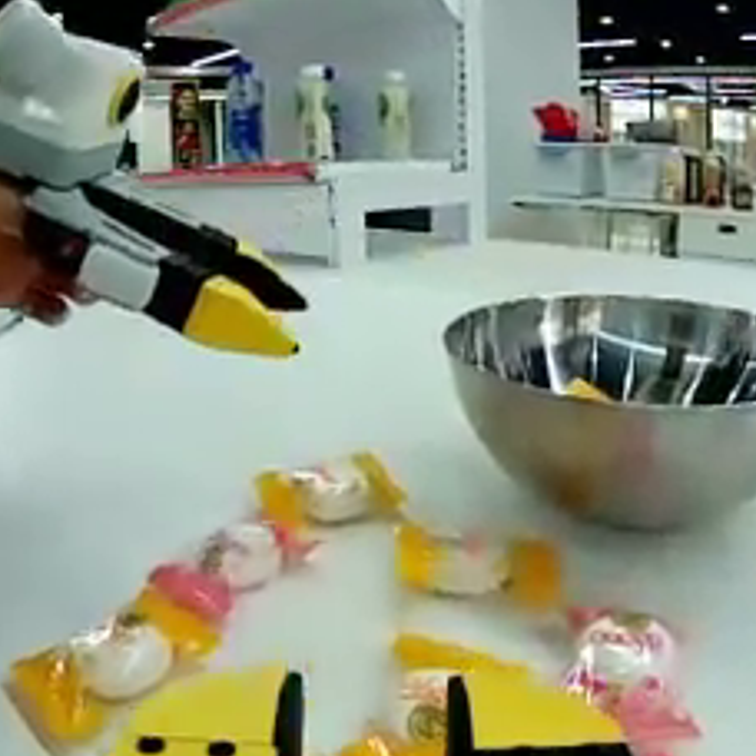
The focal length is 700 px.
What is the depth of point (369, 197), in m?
1.135
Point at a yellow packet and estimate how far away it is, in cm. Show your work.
Position in the image: (353, 485)
Edge pixels: (261, 503), (391, 481)
Span in the image = √((391 − 261)² + (503 − 481)²) = 132 px
Physical span ≈ 6.9 cm
Distance = focal length × physical span ÷ span in the image = 700 × 6.9 ÷ 132 = 36.6 cm
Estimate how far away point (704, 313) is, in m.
0.375
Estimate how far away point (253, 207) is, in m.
1.243
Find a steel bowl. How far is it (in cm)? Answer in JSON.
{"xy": [648, 475], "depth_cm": 25.6}
